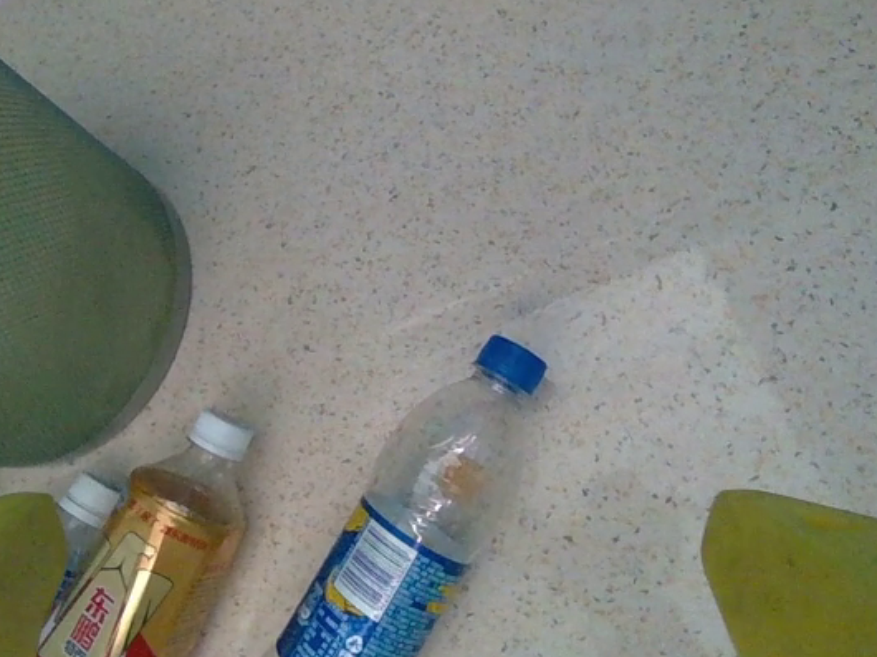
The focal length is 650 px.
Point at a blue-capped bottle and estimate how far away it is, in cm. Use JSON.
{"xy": [432, 502], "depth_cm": 27.2}
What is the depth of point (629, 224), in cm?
33.4
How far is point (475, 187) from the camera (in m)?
0.367
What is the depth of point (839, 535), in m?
0.074
